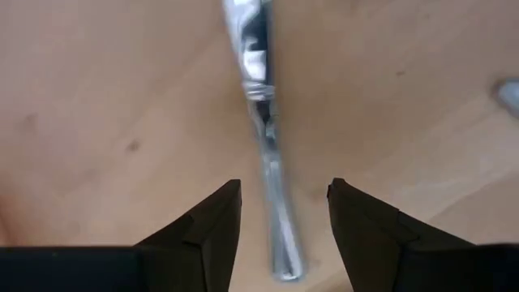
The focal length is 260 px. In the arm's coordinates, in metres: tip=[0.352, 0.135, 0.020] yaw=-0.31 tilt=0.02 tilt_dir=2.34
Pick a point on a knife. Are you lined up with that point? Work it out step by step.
Knife: at (263, 129)
Where the gripper would land: (282, 171)
Gap right in the image ≈ -0.010 m
Gap up in the image ≈ 0.022 m
Image right, in the arm's axes = (cos(yaw), sin(yaw)) = (cos(-0.31), sin(-0.31)) = (0.952, -0.305)
Image up, in the arm's axes = (-sin(yaw), cos(yaw)) = (0.305, 0.952)
Move = gap right × image right + gap up × image up = -0.010 × (0.952, -0.305) + 0.022 × (0.305, 0.952) = (-0.003, 0.024) m
Target = tip + move = (0.352, 0.135) + (-0.003, 0.024) = (0.349, 0.159) m
Distance to move = √((-0.003)² + 0.024²) = 0.024 m
Lined up (within 0.02 m)? 0.024 ≥ 0.02, so no
